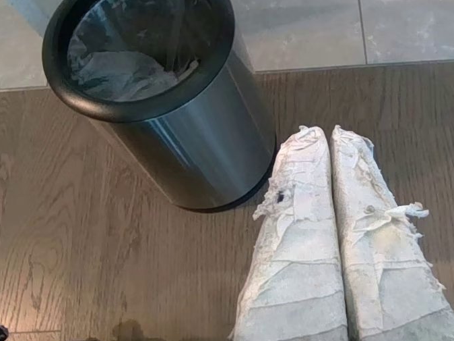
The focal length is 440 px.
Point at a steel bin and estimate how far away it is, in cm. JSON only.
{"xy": [193, 140], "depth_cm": 49.3}
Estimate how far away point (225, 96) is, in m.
0.48
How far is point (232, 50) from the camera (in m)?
0.46
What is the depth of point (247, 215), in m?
0.73
